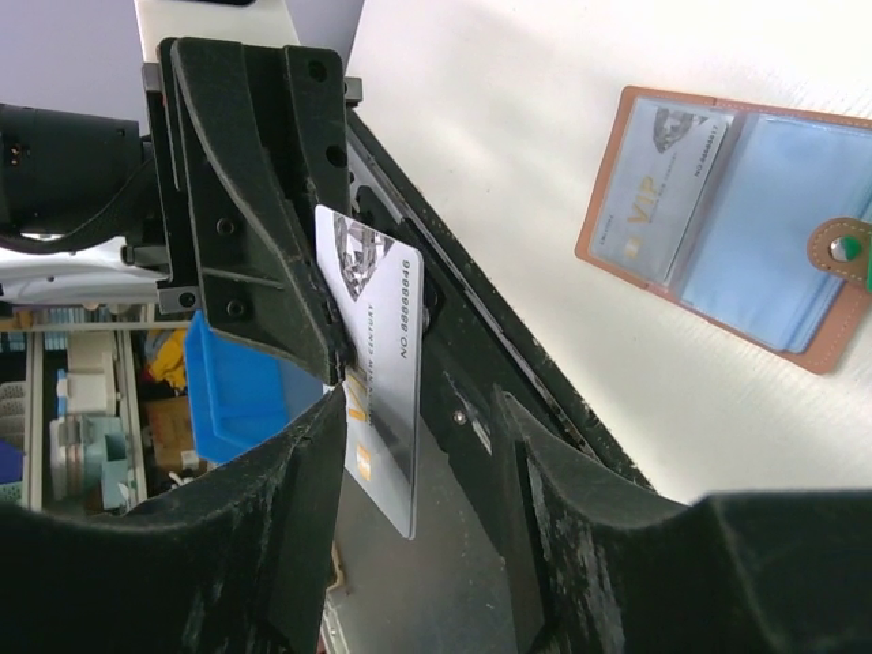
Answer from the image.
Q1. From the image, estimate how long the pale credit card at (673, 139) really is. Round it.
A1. The object referred to as the pale credit card at (673, 139) is roughly 4 in long.

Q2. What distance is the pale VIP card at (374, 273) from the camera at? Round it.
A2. The pale VIP card at (374, 273) sits 5 in from the camera.

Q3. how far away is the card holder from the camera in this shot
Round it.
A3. From the lens, the card holder is about 10 in away.

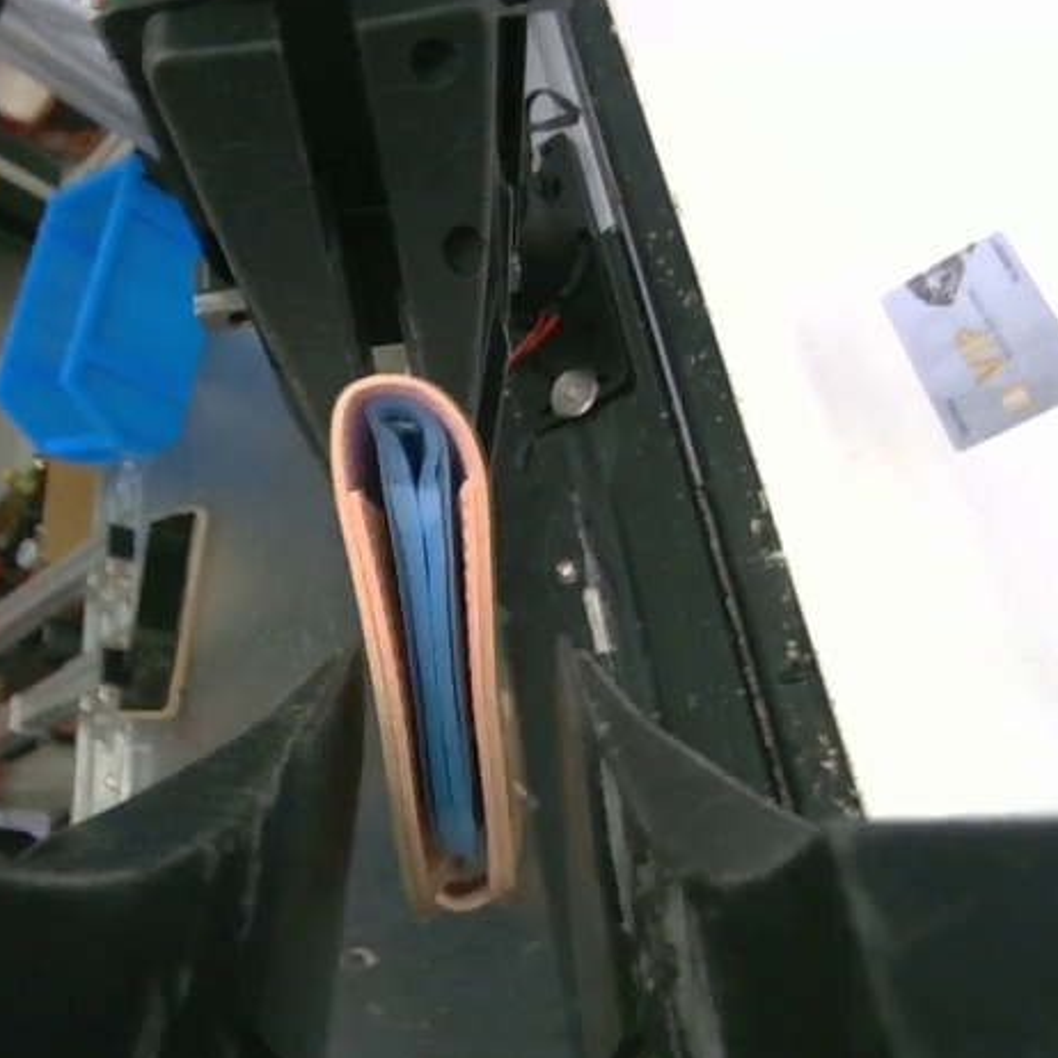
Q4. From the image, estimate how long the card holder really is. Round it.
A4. The object referred to as the card holder is roughly 3 in long.

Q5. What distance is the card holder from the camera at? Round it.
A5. The card holder sits 5 in from the camera.

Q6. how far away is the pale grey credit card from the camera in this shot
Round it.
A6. From the lens, the pale grey credit card is about 14 in away.

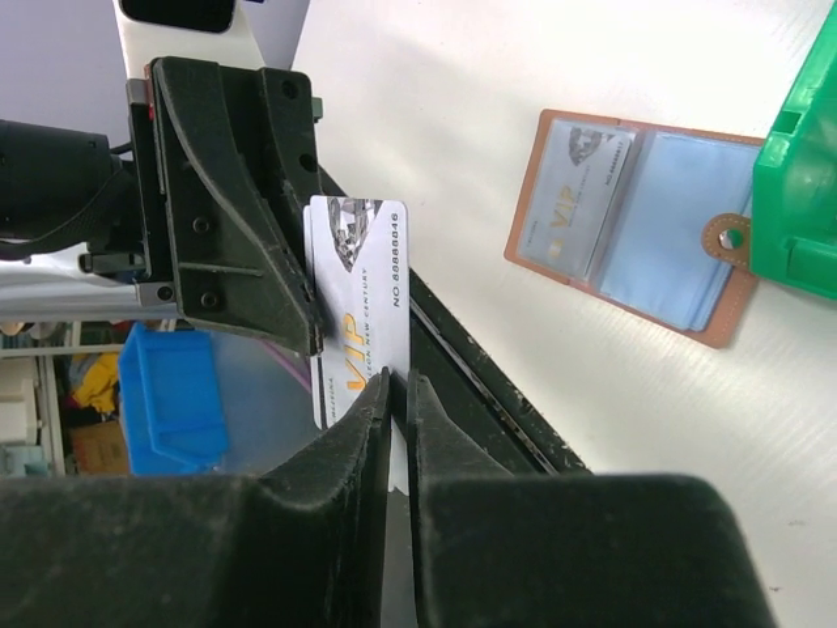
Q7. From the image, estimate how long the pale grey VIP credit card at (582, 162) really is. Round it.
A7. The object referred to as the pale grey VIP credit card at (582, 162) is roughly 4 in long.

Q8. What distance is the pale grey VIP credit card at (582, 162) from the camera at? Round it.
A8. The pale grey VIP credit card at (582, 162) sits 12 in from the camera.

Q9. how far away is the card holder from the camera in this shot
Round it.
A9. From the lens, the card holder is about 12 in away.

